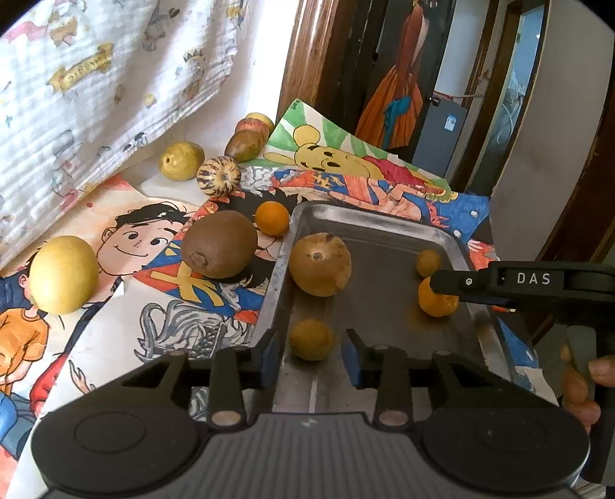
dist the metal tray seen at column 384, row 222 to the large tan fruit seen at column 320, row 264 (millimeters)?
Looks like 155 millimeters.
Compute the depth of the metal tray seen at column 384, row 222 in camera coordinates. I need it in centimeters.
Roughly 33.3 centimeters from the viewpoint.
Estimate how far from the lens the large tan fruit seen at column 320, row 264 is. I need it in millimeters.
That's 212 millimeters.
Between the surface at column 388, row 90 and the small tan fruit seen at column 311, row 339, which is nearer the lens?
Should be the small tan fruit seen at column 311, row 339.
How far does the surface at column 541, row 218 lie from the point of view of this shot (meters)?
Estimated at 0.874 meters.
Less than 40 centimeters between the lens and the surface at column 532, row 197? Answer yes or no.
no
